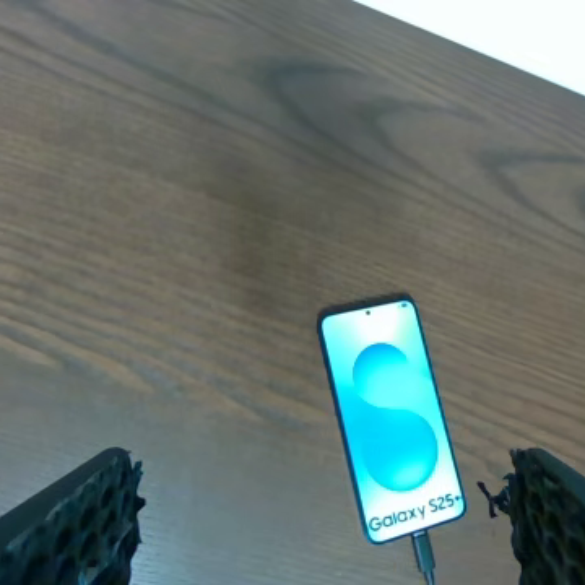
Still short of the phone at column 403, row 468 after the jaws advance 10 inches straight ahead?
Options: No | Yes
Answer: No
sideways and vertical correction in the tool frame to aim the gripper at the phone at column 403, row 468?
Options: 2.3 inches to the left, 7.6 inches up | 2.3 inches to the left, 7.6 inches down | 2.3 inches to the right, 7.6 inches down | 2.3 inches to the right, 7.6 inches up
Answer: 2.3 inches to the right, 7.6 inches down
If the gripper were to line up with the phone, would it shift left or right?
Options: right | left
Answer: right
